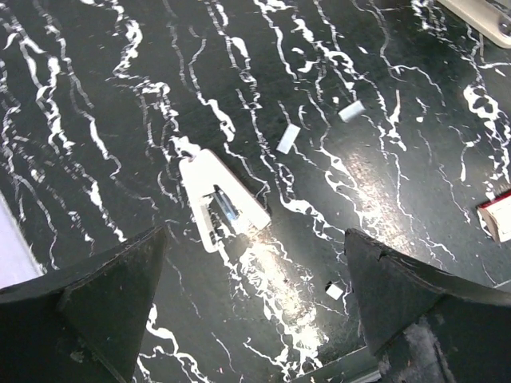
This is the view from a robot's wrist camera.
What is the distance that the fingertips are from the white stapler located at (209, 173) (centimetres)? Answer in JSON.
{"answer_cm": 18.9}
